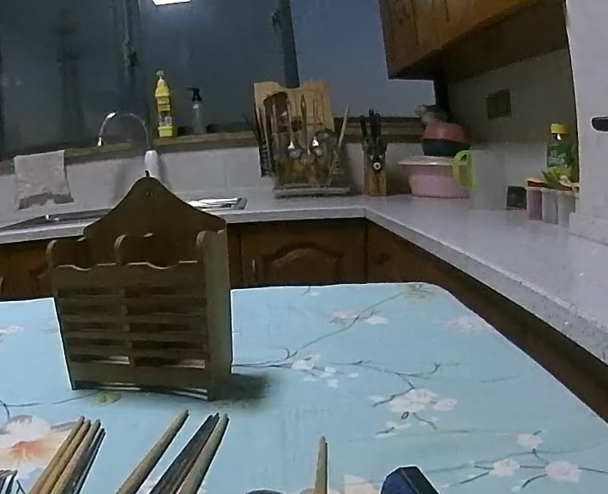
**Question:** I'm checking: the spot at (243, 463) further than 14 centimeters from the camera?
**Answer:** yep

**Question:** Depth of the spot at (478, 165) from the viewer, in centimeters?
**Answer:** Close to 136.1 centimeters.

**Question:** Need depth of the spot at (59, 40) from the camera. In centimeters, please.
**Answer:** Its depth is about 202.0 centimeters.

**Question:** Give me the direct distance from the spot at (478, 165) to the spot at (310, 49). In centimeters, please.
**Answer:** ~104.9 centimeters

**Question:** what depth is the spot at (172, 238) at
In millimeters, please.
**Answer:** About 467 millimeters from the camera.

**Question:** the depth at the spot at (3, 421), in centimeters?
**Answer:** 36.4 centimeters, roughly.

